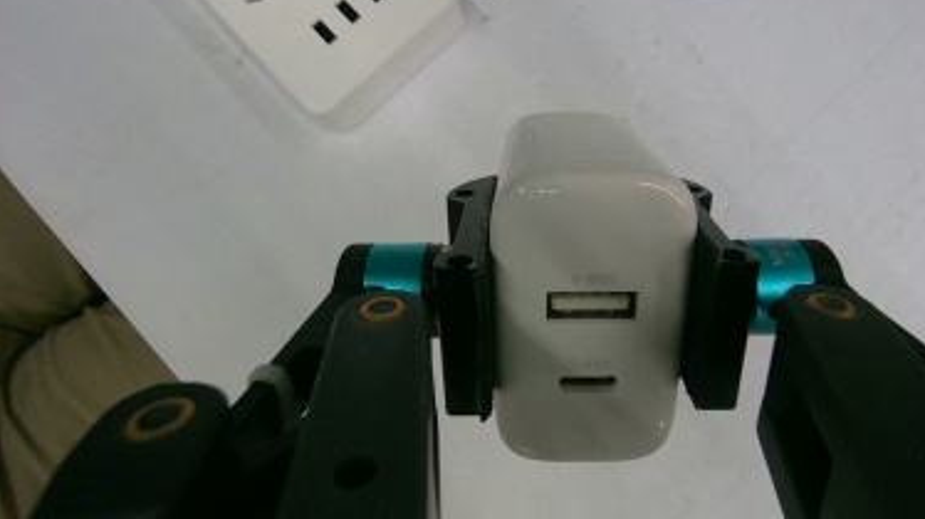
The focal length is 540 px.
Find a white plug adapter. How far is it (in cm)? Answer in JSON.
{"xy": [592, 231], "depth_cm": 8.6}
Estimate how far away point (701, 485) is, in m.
0.24
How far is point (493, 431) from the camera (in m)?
0.24
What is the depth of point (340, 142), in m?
0.26
